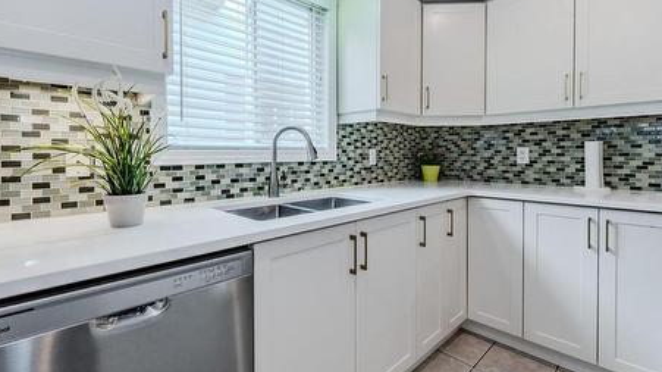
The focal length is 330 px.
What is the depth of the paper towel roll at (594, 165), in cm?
201.4
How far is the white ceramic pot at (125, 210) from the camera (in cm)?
104.0
